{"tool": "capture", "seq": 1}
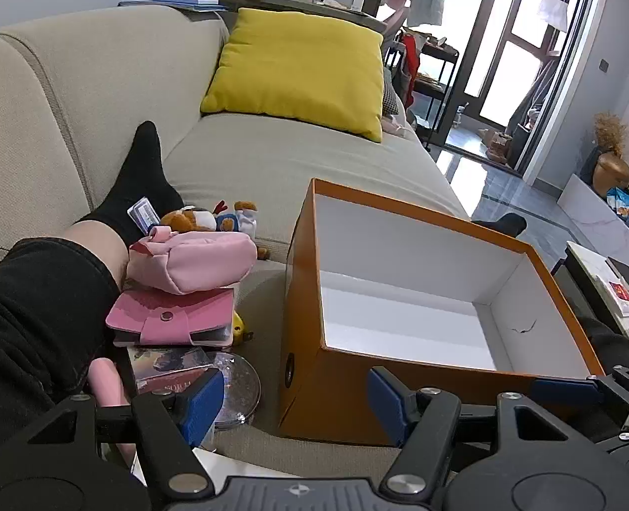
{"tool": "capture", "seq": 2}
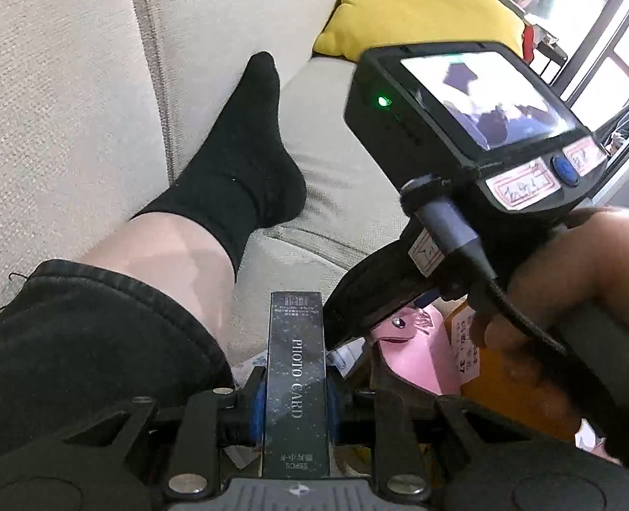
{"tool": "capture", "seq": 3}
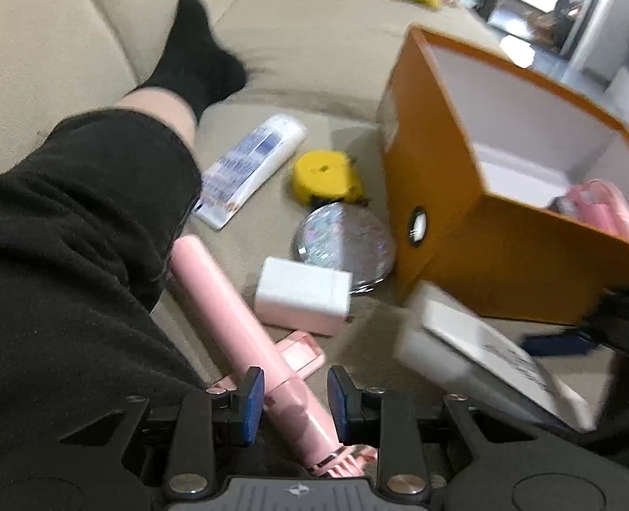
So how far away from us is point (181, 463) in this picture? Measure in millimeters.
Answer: 62 mm.
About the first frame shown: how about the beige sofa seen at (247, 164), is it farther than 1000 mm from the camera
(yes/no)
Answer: No.
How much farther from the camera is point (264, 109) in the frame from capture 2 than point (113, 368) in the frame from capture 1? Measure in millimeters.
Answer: 109 mm.
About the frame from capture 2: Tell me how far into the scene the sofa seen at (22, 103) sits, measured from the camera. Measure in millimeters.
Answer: 121 mm.
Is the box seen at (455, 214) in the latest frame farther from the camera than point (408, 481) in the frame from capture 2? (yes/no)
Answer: Yes.
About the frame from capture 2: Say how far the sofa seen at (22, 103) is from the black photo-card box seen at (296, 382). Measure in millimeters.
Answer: 174 mm.
